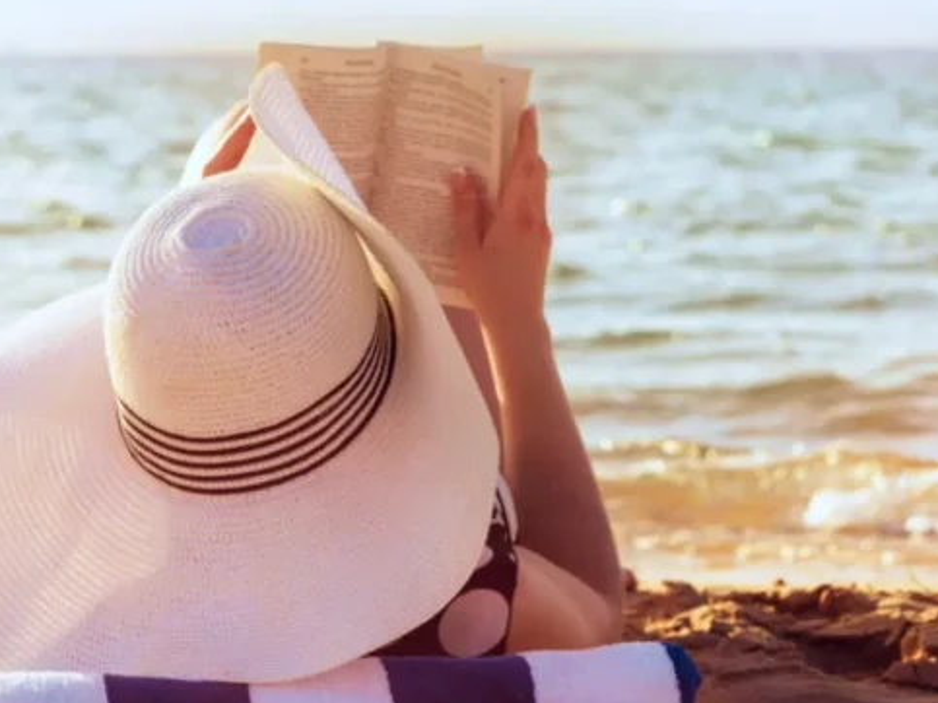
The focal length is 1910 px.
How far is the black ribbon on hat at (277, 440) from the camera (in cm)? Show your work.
Opposite edges: (128, 454), (397, 350)
True size: about 39.5 cm
Size in pixels = sqrt((397 - 128)^2 + (454 - 350)^2) = 288 px
Depth = focal length * true size / size in pixels = 1910 * 39.5 / 288 = 262.0 cm
